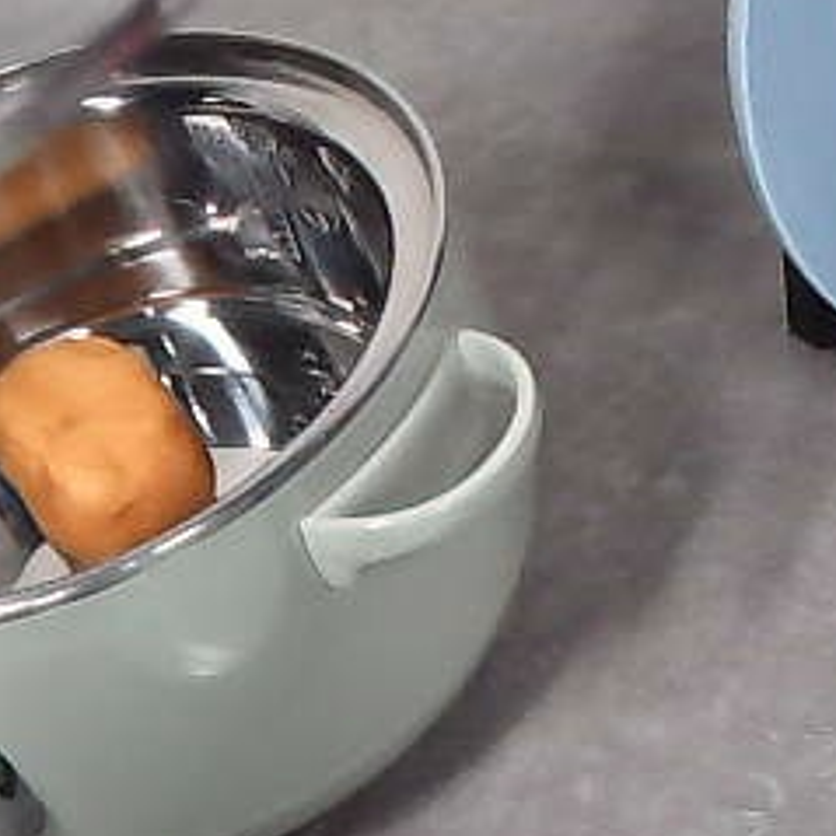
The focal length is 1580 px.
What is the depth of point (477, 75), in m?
0.684
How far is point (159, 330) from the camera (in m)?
0.522
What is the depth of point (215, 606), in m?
0.373
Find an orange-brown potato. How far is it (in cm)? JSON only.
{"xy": [110, 466], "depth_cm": 44.3}
